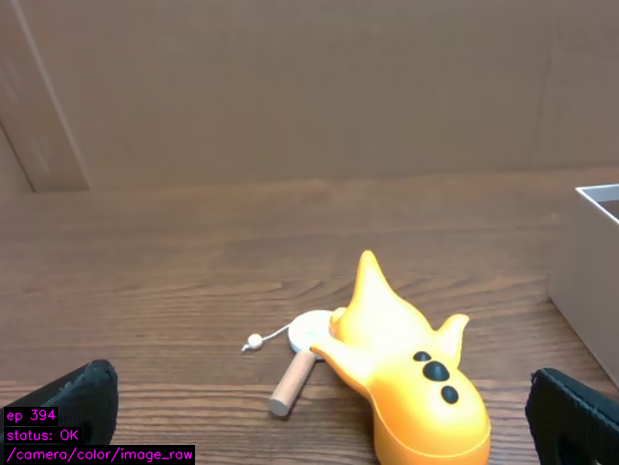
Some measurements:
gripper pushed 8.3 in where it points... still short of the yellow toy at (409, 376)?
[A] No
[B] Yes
[A] No
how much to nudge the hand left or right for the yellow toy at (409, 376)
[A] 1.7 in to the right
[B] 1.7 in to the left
[A] 1.7 in to the right
